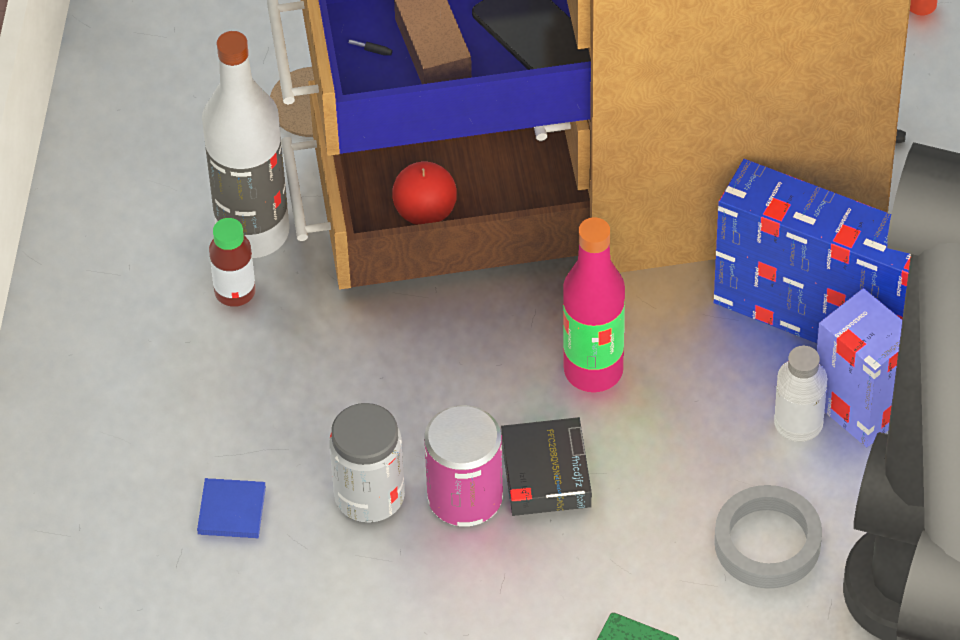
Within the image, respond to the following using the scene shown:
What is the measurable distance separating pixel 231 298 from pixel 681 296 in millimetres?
456

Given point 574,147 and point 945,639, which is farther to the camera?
point 574,147

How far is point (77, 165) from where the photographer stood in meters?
4.137

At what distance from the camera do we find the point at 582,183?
155.15 inches

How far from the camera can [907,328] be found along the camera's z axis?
345.5cm

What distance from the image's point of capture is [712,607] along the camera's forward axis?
12.502 feet

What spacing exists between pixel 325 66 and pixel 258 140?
16.2 centimetres

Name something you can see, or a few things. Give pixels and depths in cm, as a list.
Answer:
- box (546, 466): 387.4 cm
- plug (373, 47): 390.5 cm

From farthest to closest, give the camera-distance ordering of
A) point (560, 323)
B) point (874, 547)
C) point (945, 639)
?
point (560, 323) → point (874, 547) → point (945, 639)

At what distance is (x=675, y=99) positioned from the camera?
3.826m

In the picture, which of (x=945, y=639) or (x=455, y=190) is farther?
(x=455, y=190)

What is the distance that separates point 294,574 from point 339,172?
432 millimetres

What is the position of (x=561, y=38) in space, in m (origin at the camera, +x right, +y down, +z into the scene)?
(0.080, -0.277, 3.907)

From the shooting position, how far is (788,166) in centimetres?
394.2

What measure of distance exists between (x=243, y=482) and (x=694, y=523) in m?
0.444

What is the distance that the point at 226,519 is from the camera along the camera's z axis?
12.691 ft

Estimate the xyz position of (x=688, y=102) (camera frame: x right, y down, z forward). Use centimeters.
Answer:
(20.2, -21.0, 383.3)

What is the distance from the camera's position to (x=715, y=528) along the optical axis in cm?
383.4
